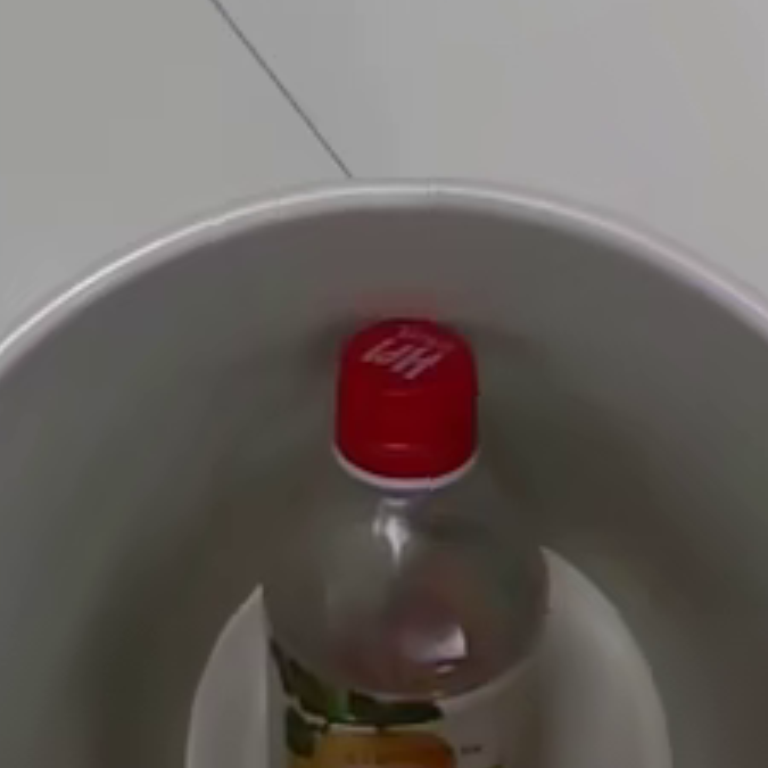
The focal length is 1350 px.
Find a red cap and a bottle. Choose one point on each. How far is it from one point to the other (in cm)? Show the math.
Red cap: pixel (394, 401), depth ~ 28.7 cm
Bottle: pixel (401, 629), depth ~ 30.0 cm
Gap across the image ~ 5.4 cm
Depth gap = 30.0 - 28.7 = 1.3 cm
Total distance = sqrt(gap across the image**2 + depth gap**2) = sqrt(5.4**2 + 1.3**2) = 5.6 cm
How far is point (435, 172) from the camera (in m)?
0.503
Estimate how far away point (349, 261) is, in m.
0.274
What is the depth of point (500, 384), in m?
0.327
